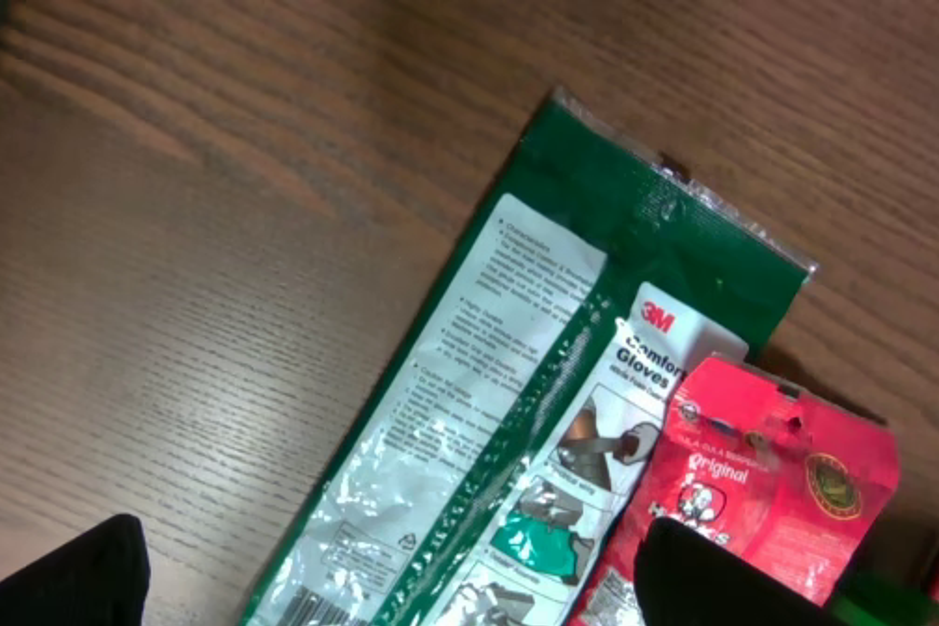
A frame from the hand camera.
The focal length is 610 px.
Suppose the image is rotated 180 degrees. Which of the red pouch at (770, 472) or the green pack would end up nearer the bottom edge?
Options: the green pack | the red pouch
the green pack
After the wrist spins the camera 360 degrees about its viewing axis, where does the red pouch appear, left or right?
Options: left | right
right
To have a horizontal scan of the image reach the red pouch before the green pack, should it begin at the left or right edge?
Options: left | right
right
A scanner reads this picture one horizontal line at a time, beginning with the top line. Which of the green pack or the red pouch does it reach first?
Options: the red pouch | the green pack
the green pack
